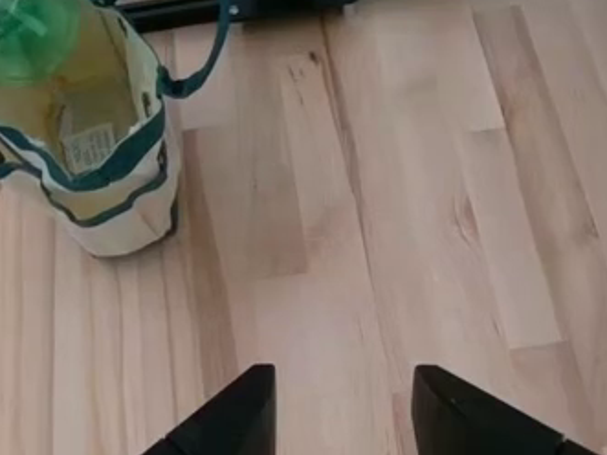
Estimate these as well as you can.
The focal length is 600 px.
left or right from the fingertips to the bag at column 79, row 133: Left.
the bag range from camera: 48.0 cm.
